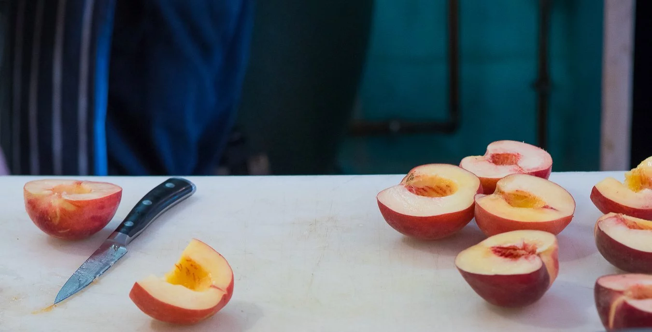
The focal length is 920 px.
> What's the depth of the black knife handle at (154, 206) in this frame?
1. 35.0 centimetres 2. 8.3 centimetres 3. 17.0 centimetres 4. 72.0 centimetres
4
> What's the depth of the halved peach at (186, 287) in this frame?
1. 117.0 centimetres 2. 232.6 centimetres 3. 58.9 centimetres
3
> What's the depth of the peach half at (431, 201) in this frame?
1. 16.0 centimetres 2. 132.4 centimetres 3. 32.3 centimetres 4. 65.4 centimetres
4
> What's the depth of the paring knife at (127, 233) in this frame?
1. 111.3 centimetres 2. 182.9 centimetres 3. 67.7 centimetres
3
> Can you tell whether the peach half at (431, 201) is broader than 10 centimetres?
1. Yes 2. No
2
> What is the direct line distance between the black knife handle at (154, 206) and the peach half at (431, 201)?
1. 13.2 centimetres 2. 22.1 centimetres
2
